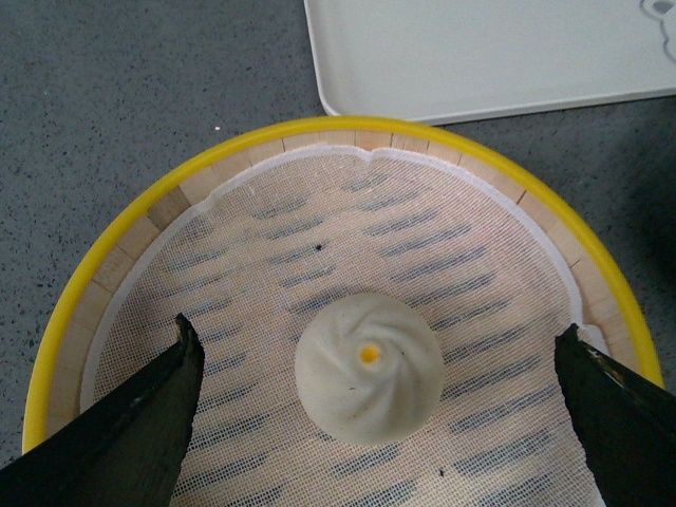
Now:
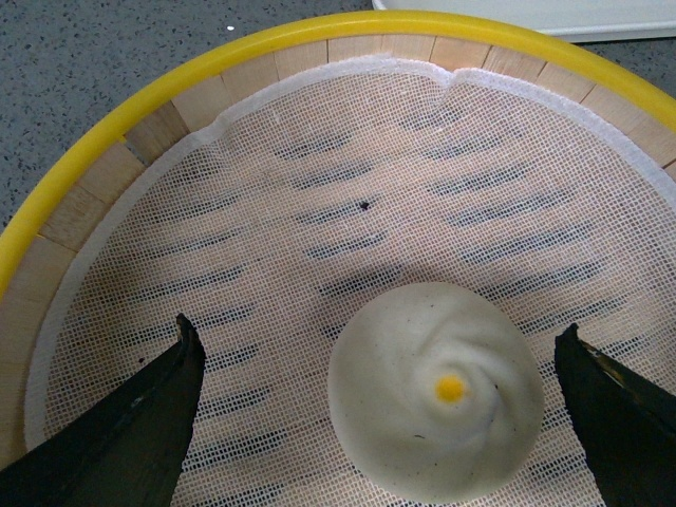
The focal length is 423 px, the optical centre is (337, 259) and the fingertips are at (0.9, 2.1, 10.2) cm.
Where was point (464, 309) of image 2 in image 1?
[381, 305]
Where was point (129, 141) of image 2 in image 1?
[150, 214]
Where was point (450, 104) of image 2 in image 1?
[374, 172]
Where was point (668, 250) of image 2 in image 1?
[533, 260]
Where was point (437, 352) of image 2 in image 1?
[360, 331]
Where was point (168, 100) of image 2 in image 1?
[176, 185]
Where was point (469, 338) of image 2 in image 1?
[383, 322]
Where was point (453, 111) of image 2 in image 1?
[378, 176]
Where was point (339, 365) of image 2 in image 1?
[301, 353]
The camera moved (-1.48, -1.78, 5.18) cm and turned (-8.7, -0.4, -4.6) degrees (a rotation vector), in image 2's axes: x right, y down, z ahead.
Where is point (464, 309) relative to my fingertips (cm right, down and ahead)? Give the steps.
Match in image 1: (381, 305)
Lens distortion: small
Without the rotation = (381, 305) rotated by (8.7, 0.4, 4.6) degrees = (382, 244)
Parallax in x = 382 - 464 = -82 px
Pixels from centre = 382 - 337 = 45 px
Depth = (focal length * move right - pixels from centre * move ahead) / parallax = (423 * (-1.48) - 45 * 5.18) / (-82) = (-626.04 - 233.1) / (-82) = -859.14 / (-82) = 10.5 cm
Right of the camera = (x - centre x) * depth / focal length = (464 - 337) * 10.5 / 423 = 3.2 cm
Down from the camera = (y - centre y) * depth / focal length = (309 - 259) * 10.5 / 423 = 1.2 cm
Offset = (right, down, depth) - fingertips = (3.2, 1.2, 10.5) - (0.9, 2.1, 10.2) = (2.3, -0.9, 0.3) cm
Between the fingers? maybe
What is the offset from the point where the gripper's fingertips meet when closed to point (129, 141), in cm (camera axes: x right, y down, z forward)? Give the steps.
Match in image 1: (150, 214)
Lens distortion: small
Without the rotation = (150, 214) rotated by (8.7, 0.4, 4.6) degrees = (155, 132)
Parallax in x = 155 - 129 = 26 px
Pixels from centre = 155 - 337 = -182 px
Depth = (focal length * move right - pixels from centre * move ahead) / parallax = (423 * (-1.48) - (-182) * 5.18) / 26 = (-626.04 - (-942.76)) / 26 = 316.72 / 26 = 12.2 cm
Right of the camera = (x - centre x) * depth / focal length = (129 - 337) * 12.2 / 423 = -6.0 cm
Down from the camera = (y - centre y) * depth / focal length = (141 - 259) * 12.2 / 423 = -3.4 cm
Offset = (right, down, depth) - fingertips = (-6.0, -3.4, 12.2) - (0.9, 2.1, 10.2) = (-6.9, -5.5, 2.0) cm
Between the fingers? no
